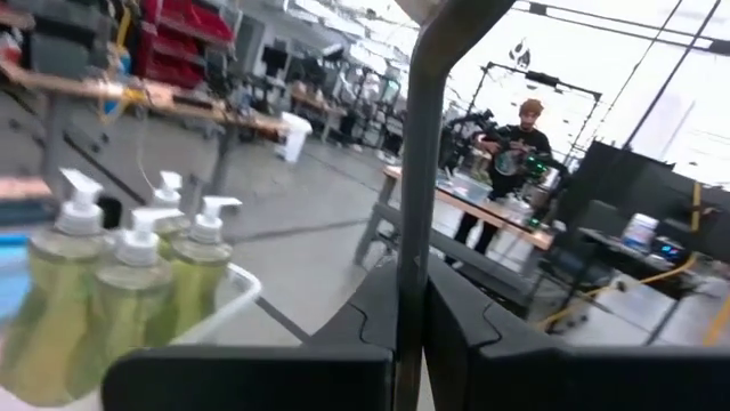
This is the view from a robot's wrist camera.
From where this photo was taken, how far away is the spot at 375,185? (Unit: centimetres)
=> 511.3 centimetres.
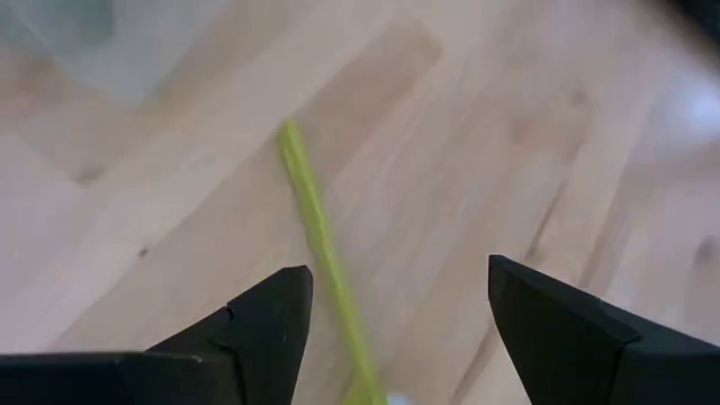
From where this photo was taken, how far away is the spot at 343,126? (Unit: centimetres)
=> 25.8 centimetres.
